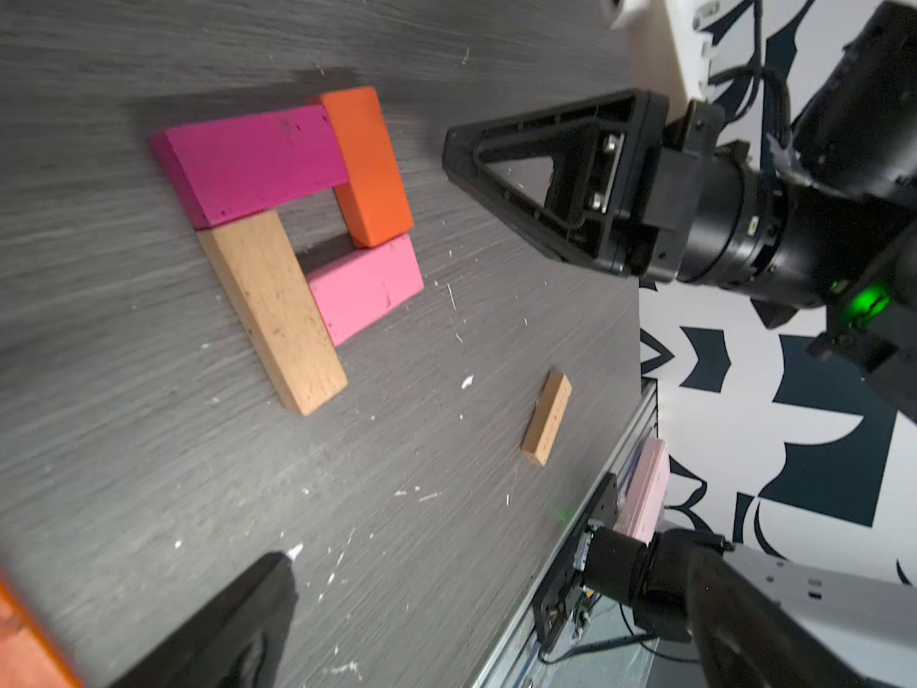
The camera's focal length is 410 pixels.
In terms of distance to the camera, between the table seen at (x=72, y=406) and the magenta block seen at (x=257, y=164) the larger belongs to the magenta block.
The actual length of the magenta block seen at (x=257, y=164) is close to 62 mm.
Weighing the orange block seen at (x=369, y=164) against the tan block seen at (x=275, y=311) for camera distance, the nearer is the tan block.
